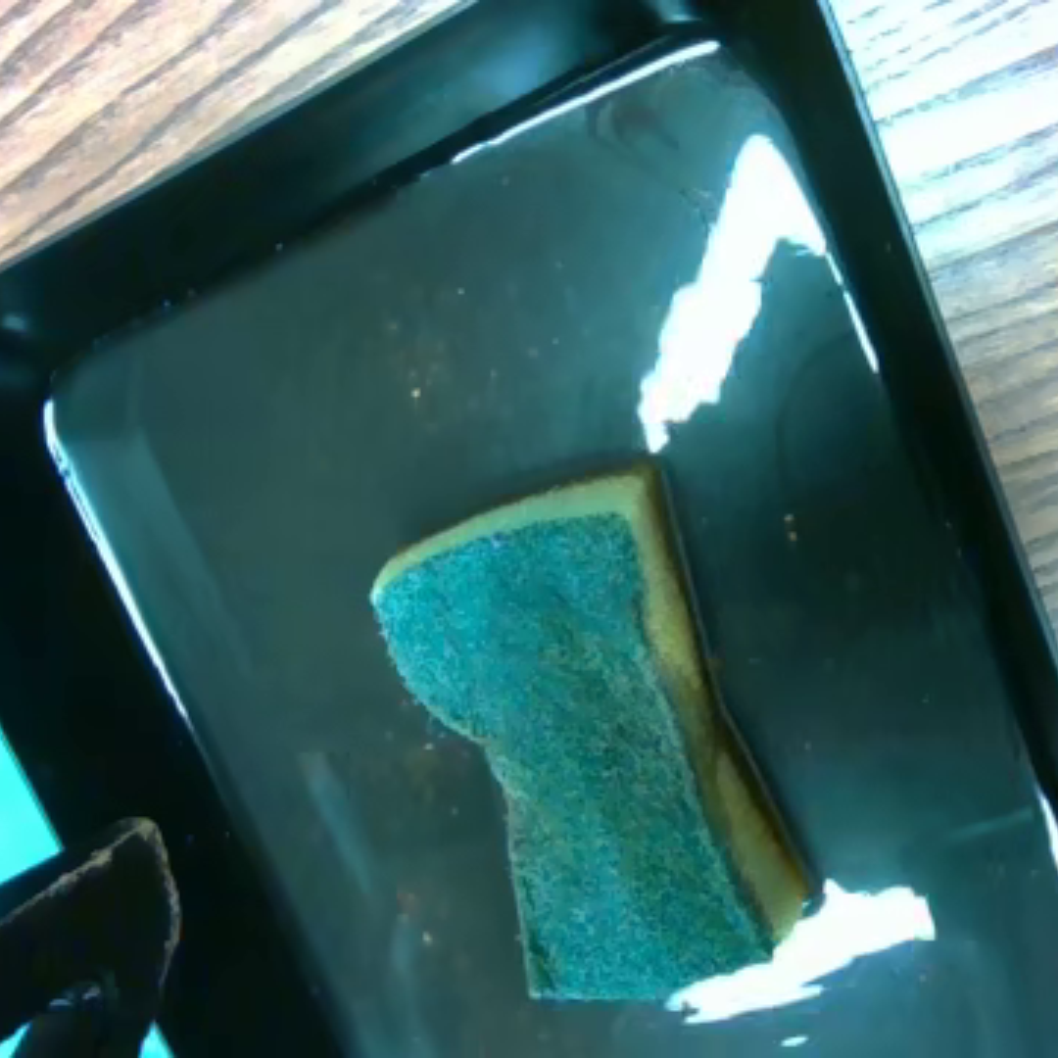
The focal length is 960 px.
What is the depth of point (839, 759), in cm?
19.0
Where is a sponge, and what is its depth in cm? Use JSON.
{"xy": [530, 606], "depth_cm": 16.7}
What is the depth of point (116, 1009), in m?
0.086
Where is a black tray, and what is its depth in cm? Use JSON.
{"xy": [498, 280], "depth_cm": 18.4}
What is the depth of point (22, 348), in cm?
19.3
